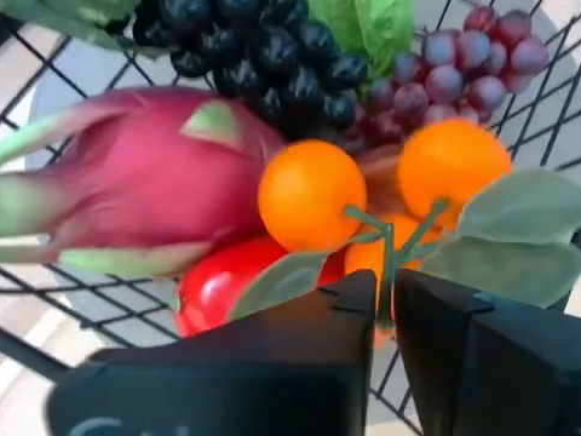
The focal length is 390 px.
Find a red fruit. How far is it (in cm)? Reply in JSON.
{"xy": [444, 79], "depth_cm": 18.0}
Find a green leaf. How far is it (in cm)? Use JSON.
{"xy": [533, 207], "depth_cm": 11.1}
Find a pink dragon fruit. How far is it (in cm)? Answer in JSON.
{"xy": [143, 200], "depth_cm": 12.2}
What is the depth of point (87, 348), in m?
0.210
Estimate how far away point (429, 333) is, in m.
0.075
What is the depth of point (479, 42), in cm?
18.1
